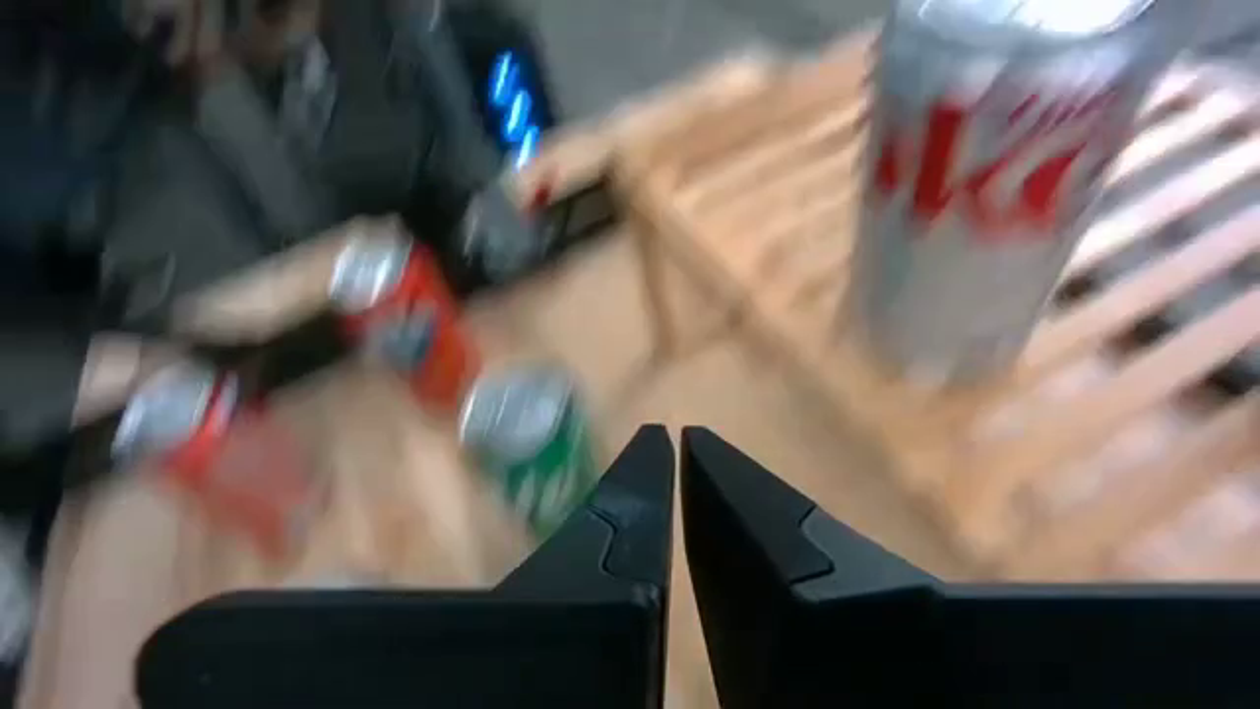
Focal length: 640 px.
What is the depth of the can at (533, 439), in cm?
30.9
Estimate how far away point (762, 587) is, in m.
0.063
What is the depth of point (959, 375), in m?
0.218
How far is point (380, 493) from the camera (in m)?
0.446
